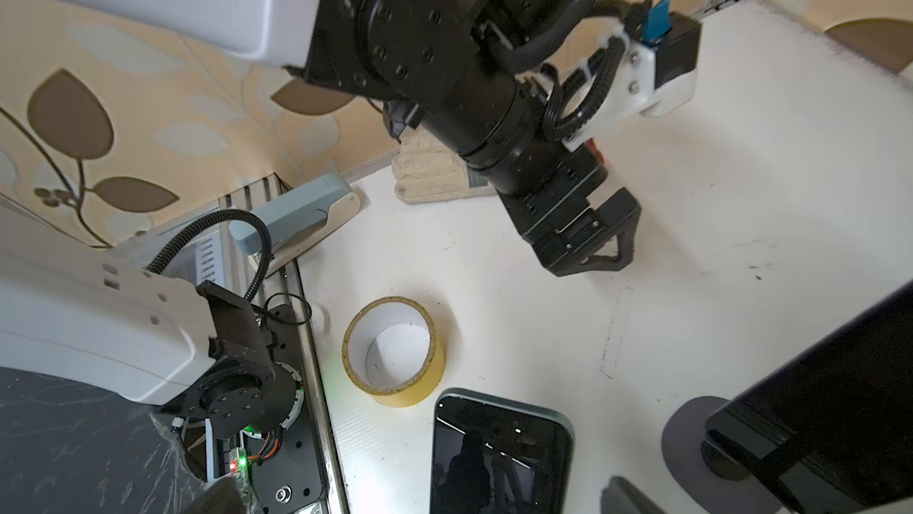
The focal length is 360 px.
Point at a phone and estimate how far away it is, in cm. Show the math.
Location: (501, 458)
Edge pixels: (430, 503), (561, 512)
Apparent size = √((561 - 430)² + (512 - 503)²) = 131 px
Actual size ≈ 7.2 cm
Distance from the camera = focal length · actual size / apparent size = 360 · 7.2 / 131 = 19.8 cm
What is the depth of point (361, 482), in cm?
32.9
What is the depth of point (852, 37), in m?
0.444
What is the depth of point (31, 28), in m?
0.337
